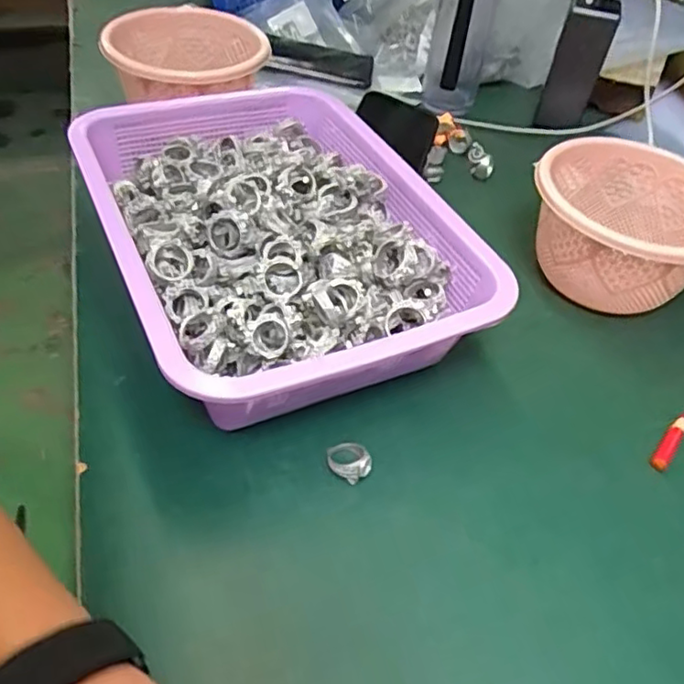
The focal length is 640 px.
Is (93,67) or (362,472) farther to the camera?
(93,67)

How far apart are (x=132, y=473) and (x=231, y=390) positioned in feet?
0.329

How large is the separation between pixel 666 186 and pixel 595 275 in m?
0.132

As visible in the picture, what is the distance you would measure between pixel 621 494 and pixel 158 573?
10.73 inches

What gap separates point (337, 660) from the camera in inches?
12.43

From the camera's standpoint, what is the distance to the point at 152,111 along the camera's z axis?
493 millimetres

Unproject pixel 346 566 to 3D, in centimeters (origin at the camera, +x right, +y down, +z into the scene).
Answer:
(0.2, 12.0, 34.6)

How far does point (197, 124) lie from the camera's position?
0.520m

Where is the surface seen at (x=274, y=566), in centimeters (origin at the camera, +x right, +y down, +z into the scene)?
(-3.6, 11.9, 34.2)

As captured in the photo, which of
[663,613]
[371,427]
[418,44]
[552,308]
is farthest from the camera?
[418,44]

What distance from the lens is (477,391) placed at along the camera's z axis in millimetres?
441

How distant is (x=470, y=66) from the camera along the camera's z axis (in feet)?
2.303

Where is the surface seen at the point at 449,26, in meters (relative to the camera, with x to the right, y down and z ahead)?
(0.115, -0.340, 0.679)

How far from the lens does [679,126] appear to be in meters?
0.716

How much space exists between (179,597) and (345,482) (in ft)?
0.362

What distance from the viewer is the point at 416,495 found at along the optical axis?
381mm

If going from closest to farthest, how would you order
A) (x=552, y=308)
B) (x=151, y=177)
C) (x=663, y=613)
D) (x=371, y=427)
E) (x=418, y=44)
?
(x=663, y=613) → (x=371, y=427) → (x=151, y=177) → (x=552, y=308) → (x=418, y=44)

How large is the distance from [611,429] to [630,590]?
0.366 ft

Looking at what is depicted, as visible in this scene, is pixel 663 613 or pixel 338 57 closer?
pixel 663 613

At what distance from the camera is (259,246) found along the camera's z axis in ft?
1.373

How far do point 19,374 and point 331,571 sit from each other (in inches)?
48.10

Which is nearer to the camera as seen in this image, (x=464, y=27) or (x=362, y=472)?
(x=362, y=472)

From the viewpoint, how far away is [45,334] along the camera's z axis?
141.7cm
